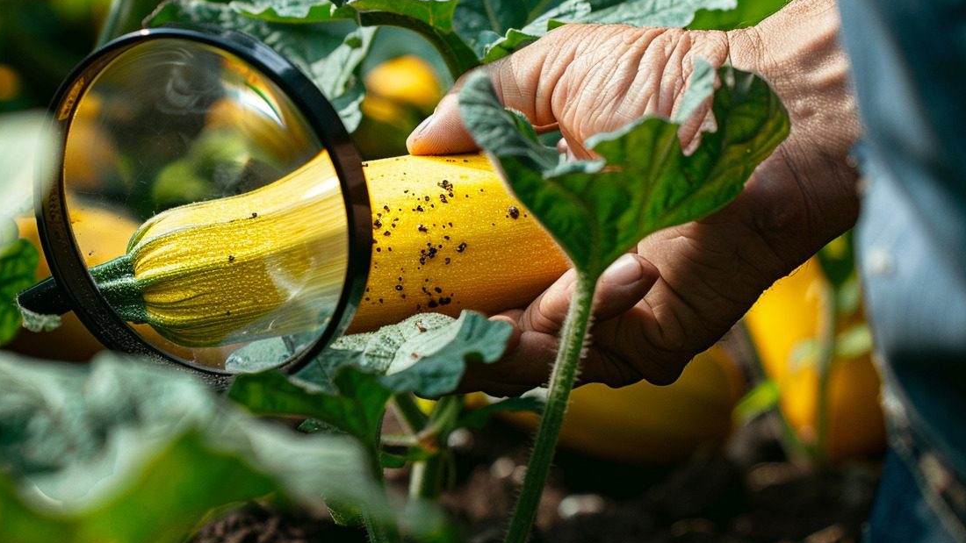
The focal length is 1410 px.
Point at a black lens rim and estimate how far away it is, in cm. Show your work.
Location: (61, 222)
Endpoints: (38, 216), (363, 167)
Apparent size = √((363 − 38)² + (216 − 167)²) = 329 px
Physical size ≈ 11.3 cm
Distance = focal length × physical size / apparent size = 1410 × 11.3 / 329 = 48.4 cm
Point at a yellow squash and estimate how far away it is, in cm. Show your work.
Location: (306, 238)
Endpoints: (95, 276), (543, 231)
Apparent size = √((543 − 95)² + (276 − 231)²) = 450 px
Physical size ≈ 17.0 cm
Distance = focal length × physical size / apparent size = 1410 × 17.0 / 450 = 53.3 cm
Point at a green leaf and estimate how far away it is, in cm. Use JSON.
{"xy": [162, 498], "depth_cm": 34.5}
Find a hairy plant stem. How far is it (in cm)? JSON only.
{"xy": [540, 456], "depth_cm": 45.4}
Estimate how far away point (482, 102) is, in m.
0.439
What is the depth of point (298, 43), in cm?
65.3
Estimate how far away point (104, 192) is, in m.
0.531
